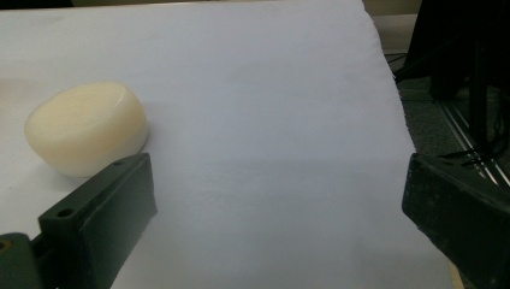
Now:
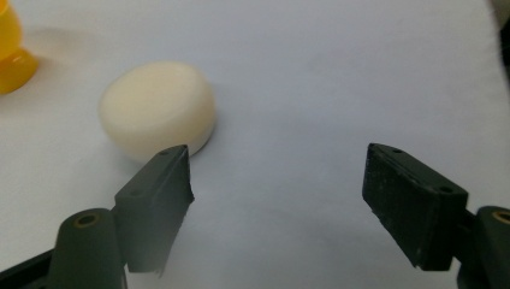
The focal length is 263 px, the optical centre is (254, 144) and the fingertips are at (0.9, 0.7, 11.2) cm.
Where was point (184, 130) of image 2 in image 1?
[112, 135]
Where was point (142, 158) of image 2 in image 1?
[76, 170]
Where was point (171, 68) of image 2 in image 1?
[99, 86]
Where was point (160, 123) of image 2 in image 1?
[87, 130]
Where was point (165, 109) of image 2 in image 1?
[91, 118]
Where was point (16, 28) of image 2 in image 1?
out of view
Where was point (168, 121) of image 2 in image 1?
[95, 127]
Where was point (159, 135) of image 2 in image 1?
[87, 141]
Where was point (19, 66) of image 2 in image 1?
out of view
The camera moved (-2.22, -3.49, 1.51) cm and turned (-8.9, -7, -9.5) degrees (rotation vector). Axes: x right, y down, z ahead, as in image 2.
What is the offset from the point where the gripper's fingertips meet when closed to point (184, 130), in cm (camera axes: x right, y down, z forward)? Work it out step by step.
In image 1: (112, 135)
Lens distortion: small
Without the rotation = (112, 135) rotated by (8.9, 7, 9.5) degrees = (155, 75)
Disparity in y = 75 − 130 = -55 px
Pixels from centre = 75 − 144 = -69 px
Depth = (focal length × move down − pixels from centre × move ahead) / disparity = (263 × (-3.49) − (-69) × 1.51) / (-55) = (-917.87 − (-104.19)) / (-55) = -813.68 / (-55) = 14.8 cm
Right of the camera = (x − centre x) × depth / focal length = (184 − 254) × 14.8 / 263 = -3.9 cm
Down from the camera = (y − centre y) × depth / focal length = (130 − 144) × 14.8 / 263 = -0.8 cm
From the fingertips = (right, down, depth) − fingertips = (-3.9, -0.8, 14.8) − (0.9, 0.7, 11.2) = (-4.8, -1.5, 3.6) cm
If I closed now, would that point be between the fingertips? no
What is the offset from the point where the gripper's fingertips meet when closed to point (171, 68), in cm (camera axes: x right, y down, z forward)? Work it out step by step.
In image 1: (99, 86)
Lens distortion: small
Without the rotation = (99, 86) rotated by (8.9, 7, 9.5) degrees = (147, 24)
Disparity in y = 24 − 68 = -44 px
Pixels from centre = 24 − 144 = -120 px
Depth = (focal length × move down − pixels from centre × move ahead) / disparity = (263 × (-3.49) − (-120) × 1.51) / (-44) = (-917.87 − (-181.2)) / (-44) = -736.67 / (-44) = 16.7 cm
Right of the camera = (x − centre x) × depth / focal length = (171 − 254) × 16.7 / 263 = -5.3 cm
Down from the camera = (y − centre y) × depth / focal length = (68 − 144) × 16.7 / 263 = -4.8 cm
From the fingertips = (right, down, depth) − fingertips = (-5.3, -4.8, 16.7) − (0.9, 0.7, 11.2) = (-6.2, -5.5, 5.5) cm
If I closed now, would that point be between the fingertips? no
